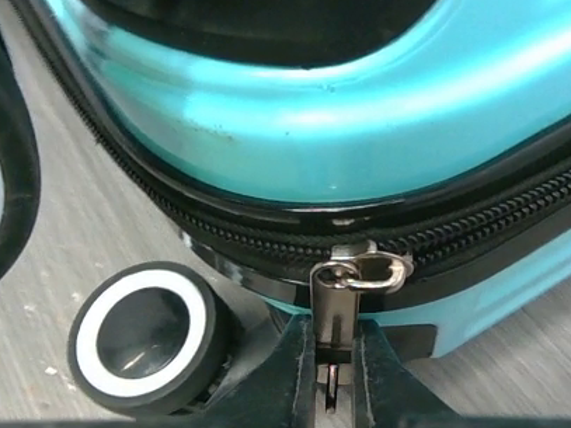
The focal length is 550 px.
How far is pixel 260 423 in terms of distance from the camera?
76mm

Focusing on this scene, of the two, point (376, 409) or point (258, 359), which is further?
point (258, 359)

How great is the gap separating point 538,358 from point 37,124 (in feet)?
0.936

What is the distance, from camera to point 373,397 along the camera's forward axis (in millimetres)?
86

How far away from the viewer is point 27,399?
0.778 feet

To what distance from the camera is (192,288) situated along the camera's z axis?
199mm

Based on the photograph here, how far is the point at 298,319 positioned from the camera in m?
0.137

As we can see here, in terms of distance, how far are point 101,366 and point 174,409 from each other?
28mm

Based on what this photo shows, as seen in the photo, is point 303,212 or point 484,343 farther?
point 484,343

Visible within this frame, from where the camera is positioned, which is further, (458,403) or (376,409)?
(458,403)

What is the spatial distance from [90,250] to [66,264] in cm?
1.3

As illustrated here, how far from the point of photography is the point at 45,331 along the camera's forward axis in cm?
25.3

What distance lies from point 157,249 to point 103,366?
8.2 cm

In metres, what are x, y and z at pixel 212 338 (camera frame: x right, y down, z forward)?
(-0.025, 0.043, 0.188)

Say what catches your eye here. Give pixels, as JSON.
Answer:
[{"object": "black zipper", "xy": [560, 208]}]

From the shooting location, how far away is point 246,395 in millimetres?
89

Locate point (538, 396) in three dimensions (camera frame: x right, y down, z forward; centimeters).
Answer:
(9.5, 6.9, 19.4)

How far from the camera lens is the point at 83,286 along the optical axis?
26.1 centimetres
